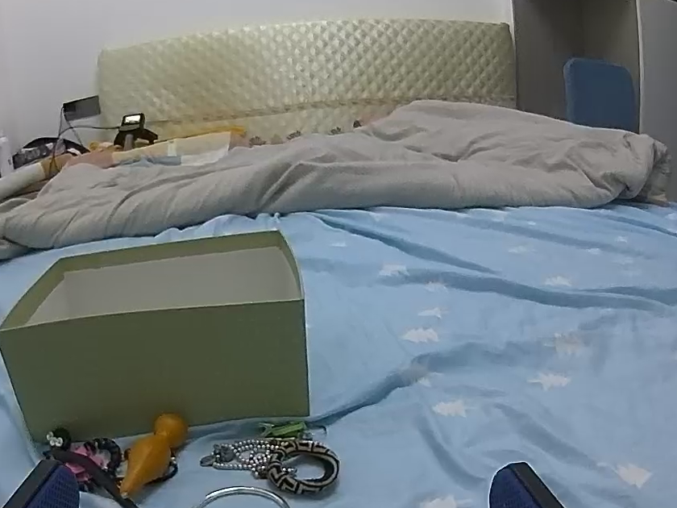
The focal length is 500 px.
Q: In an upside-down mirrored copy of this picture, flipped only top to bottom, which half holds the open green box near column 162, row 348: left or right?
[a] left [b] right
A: a
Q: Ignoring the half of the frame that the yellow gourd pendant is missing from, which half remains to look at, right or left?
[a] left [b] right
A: a
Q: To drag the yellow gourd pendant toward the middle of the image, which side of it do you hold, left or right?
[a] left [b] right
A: b
